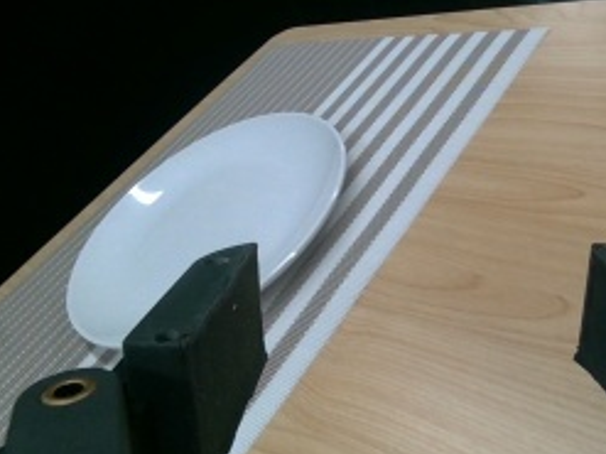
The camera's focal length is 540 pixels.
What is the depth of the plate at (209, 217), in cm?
35.8
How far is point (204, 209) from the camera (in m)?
0.38
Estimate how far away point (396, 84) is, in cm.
39.6
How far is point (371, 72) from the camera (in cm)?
42.5
